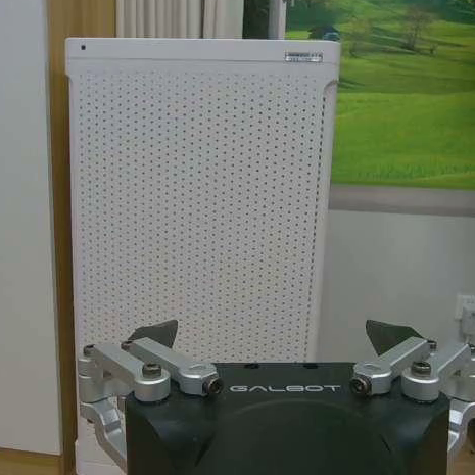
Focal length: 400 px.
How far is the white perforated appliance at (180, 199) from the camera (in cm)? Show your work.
True span ≈ 54.0 cm
Edge pixels: (72, 198), (327, 201)
Apparent span = √((327 - 72)² + (201 - 198)²) = 255 px
Distance = focal length · true span / apparent span = 400 · 54.0 / 255 = 84.7 cm
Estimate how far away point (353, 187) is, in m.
1.281
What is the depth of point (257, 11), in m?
1.228
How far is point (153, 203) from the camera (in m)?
0.838
